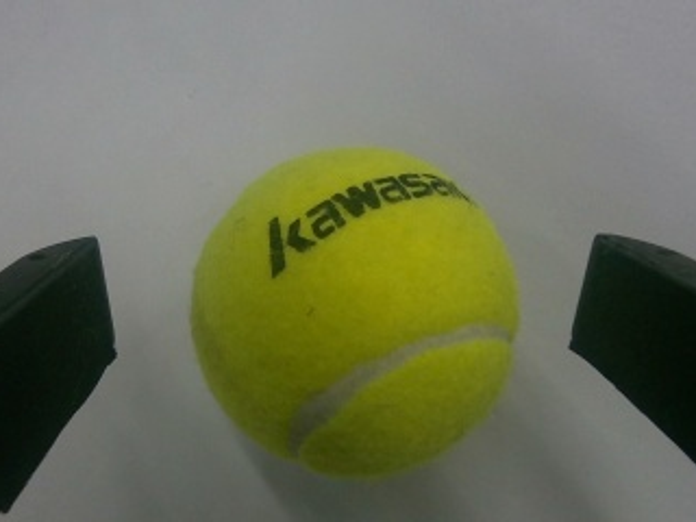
Operator: closest to cam between the ball at (353, 309) and the surface at (109, 257)? Reply in plain English.
Robot: The ball at (353, 309) is nearer the lens.
Operator: does the camera sit more than 6 cm from the surface at (94, 457)
True or false?
Robot: True.
Operator: Tell me the distance from the viewpoint to the surface at (170, 301). Use cm. Reply in plain English.
Robot: Approximately 13.7 cm.
Operator: quick q: the surface at (155, 177) under 10 cm from the cam? True or false?
Robot: False.
Operator: What's the distance to the surface at (235, 446) from the camera position in cm? Reply in plain English.
Robot: It's roughly 12.6 cm from the lens.
Operator: Is the camera more than 11 cm away from the surface at (583, 125)? True or false?
Robot: True.
Operator: How far away does the surface at (531, 349) sit from the point where this was shot in cm? Reply in plain English.
Robot: Maybe 13.5 cm.
Operator: Checking: how far is the surface at (155, 177) from the ball at (353, 309) in cm? Reply in plain English.
Robot: They're about 10.5 cm apart.
